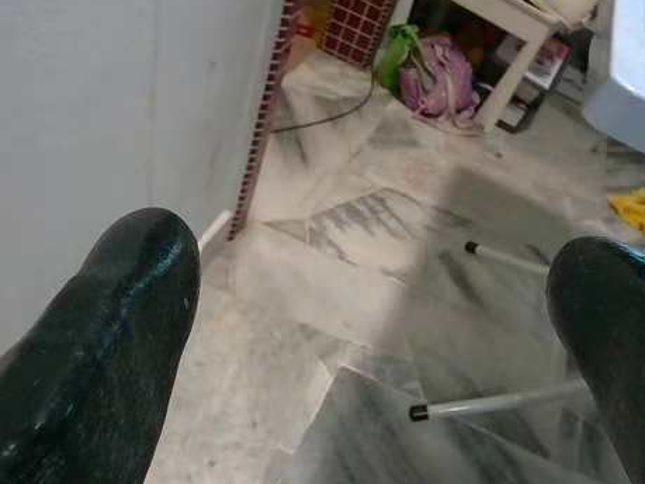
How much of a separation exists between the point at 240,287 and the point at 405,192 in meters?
0.532

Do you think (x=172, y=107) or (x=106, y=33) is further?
(x=172, y=107)

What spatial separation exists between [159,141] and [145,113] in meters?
0.066

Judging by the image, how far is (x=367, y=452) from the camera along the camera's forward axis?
0.949m

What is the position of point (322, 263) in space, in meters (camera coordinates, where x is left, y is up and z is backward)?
(0.000, -0.046, -1.185)

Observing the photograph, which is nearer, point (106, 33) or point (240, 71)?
point (106, 33)

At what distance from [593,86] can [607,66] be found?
19mm

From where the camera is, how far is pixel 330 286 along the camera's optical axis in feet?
3.778

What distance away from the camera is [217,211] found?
1.049m

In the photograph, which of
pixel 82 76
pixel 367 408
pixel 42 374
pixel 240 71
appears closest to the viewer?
pixel 42 374

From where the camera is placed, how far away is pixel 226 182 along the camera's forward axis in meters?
1.024

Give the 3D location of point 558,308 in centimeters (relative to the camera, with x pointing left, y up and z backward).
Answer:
(-4.2, -1.2, -10.1)

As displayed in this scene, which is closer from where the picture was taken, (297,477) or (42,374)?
(42,374)

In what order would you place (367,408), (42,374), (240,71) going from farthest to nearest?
(367,408)
(240,71)
(42,374)

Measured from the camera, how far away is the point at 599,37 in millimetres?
551

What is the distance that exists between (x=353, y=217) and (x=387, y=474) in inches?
22.51

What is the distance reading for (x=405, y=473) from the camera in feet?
3.093

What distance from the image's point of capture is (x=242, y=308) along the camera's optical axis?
105.9 centimetres

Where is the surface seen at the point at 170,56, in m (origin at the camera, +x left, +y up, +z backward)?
(0.171, 0.209, -0.642)

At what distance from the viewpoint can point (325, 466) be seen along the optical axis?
0.918 meters

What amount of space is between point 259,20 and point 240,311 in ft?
1.666

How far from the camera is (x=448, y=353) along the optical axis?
1.128 meters

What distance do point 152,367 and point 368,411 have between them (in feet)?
3.156
